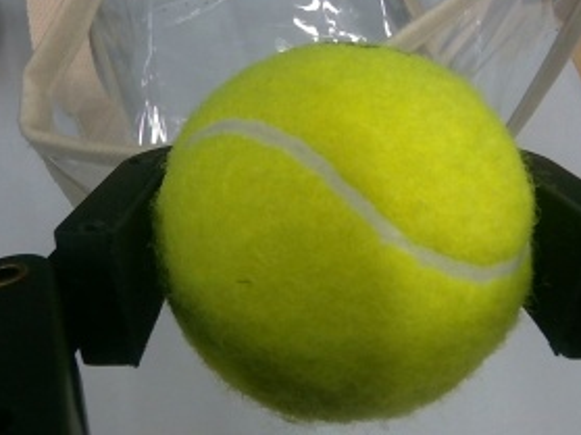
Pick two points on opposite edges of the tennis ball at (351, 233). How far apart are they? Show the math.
True size ~ 6.2 cm
Endpoints: (157, 233), (529, 233)
Size in pixels = 529 - 157 = 372 px
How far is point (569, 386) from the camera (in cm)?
31.5
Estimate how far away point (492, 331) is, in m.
0.070
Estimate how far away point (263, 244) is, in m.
0.065
